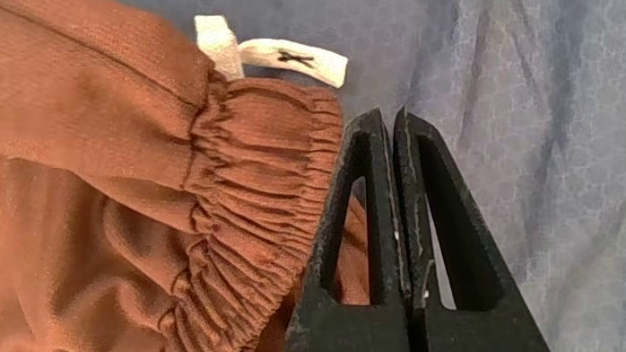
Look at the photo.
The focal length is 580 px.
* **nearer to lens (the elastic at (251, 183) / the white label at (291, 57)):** elastic
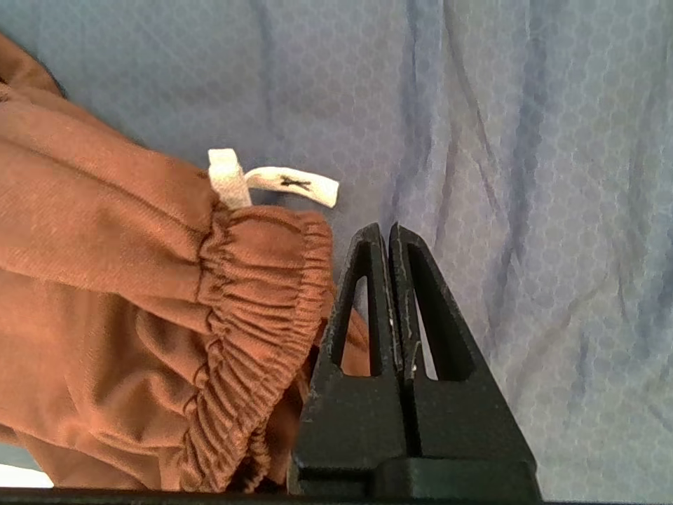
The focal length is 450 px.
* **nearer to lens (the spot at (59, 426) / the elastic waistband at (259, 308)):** elastic waistband at (259, 308)
